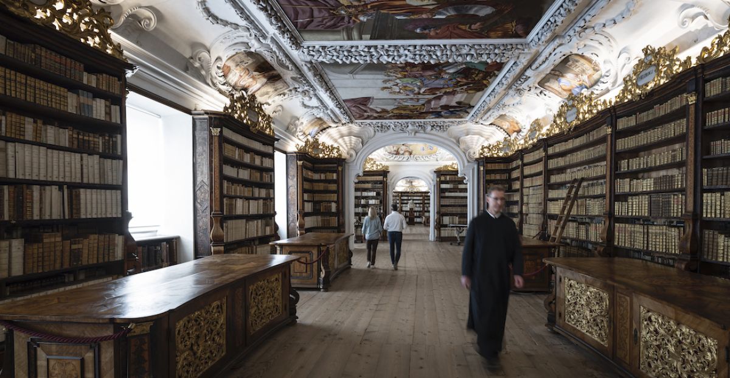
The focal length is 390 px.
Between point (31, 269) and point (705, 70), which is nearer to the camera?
point (31, 269)

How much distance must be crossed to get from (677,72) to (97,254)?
6544 millimetres

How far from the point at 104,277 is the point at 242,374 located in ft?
5.86

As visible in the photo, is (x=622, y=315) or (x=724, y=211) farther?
(x=724, y=211)

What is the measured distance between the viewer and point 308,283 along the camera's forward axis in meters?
6.86

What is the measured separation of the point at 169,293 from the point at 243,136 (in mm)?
4917

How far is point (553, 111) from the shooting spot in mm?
8805

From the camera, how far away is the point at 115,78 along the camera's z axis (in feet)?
13.1

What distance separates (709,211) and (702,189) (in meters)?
0.24

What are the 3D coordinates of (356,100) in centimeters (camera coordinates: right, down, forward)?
(-20, -214, 948)

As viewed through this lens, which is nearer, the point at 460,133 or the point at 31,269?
the point at 31,269

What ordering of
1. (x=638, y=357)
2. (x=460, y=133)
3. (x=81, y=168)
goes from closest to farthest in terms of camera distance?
(x=638, y=357) < (x=81, y=168) < (x=460, y=133)

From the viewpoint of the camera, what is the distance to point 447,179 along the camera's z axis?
16531 millimetres

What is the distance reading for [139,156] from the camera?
6.11 meters

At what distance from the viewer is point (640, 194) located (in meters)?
5.48

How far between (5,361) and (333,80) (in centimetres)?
666

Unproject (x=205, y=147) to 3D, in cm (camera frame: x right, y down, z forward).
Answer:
(-253, -65, 622)

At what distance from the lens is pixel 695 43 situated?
4695 millimetres

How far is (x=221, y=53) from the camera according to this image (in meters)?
6.09

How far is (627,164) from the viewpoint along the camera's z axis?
18.8 ft

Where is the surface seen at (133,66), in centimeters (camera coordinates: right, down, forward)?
(-242, -129, 411)

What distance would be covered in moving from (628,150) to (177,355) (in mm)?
6150

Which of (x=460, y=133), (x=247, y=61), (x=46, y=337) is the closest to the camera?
(x=46, y=337)
